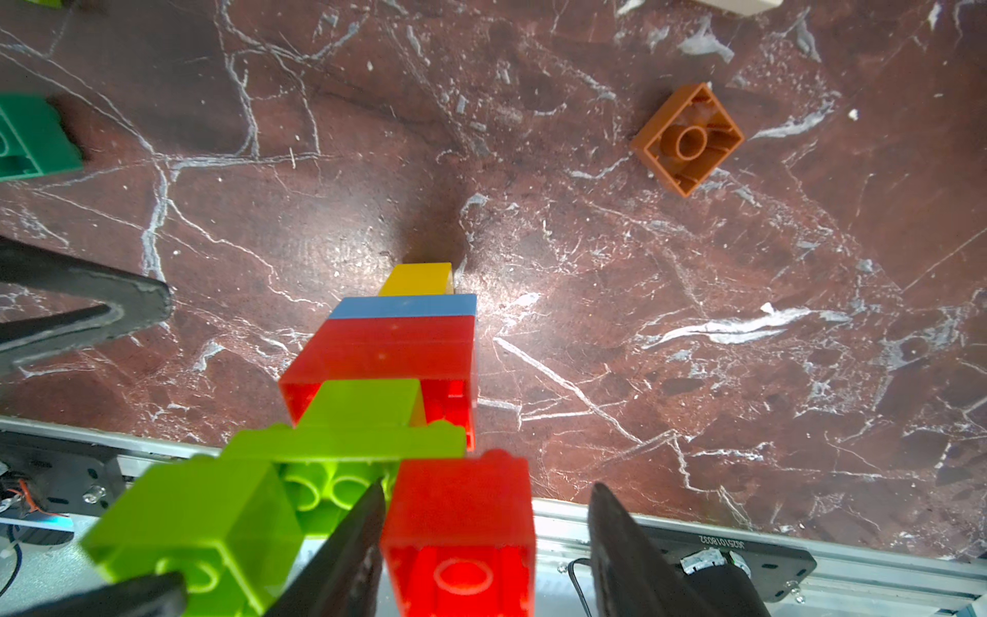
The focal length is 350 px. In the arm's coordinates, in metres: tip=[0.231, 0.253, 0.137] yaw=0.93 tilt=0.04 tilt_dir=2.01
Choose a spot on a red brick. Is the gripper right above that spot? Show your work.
Red brick: at (459, 529)
Where the gripper would land: (487, 501)
Error right in the image ~ -0.007 m
Error up in the image ~ 0.015 m (measured parallel to the ground, though from here the point appears below the landing spot)
Image right, in the arm's axes = (cos(yaw), sin(yaw)) = (cos(0.93), sin(0.93)) = (0.598, 0.802)
Image up, in the arm's axes = (-sin(yaw), cos(yaw)) = (-0.802, 0.598)
Move = error right * image right + error up * image up = -0.007 * (0.598, 0.802) + 0.015 * (-0.802, 0.598) = (-0.016, 0.003) m
Target = tip + move = (0.231, 0.253) + (-0.016, 0.003) = (0.215, 0.256) m
Distance to move = sqrt((-0.016)**2 + 0.003**2) = 0.016 m
Lined up (within 0.02 m)? 0.016 < 0.02, so yes
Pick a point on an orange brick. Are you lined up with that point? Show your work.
Orange brick: at (689, 138)
Where the gripper would land: (487, 501)
Error right in the image ~ 0.093 m
Error up in the image ~ 0.084 m
Image right, in the arm's axes = (cos(yaw), sin(yaw)) = (cos(0.93), sin(0.93)) = (0.598, 0.802)
Image up, in the arm's axes = (-sin(yaw), cos(yaw)) = (-0.802, 0.598)
Move = error right * image right + error up * image up = 0.093 * (0.598, 0.802) + 0.084 * (-0.802, 0.598) = (-0.012, 0.125) m
Target = tip + move = (0.231, 0.253) + (-0.012, 0.125) = (0.219, 0.378) m
Distance to move = sqrt((-0.012)**2 + 0.125**2) = 0.126 m
Lined up (within 0.02 m)? 0.126 >= 0.02, so no
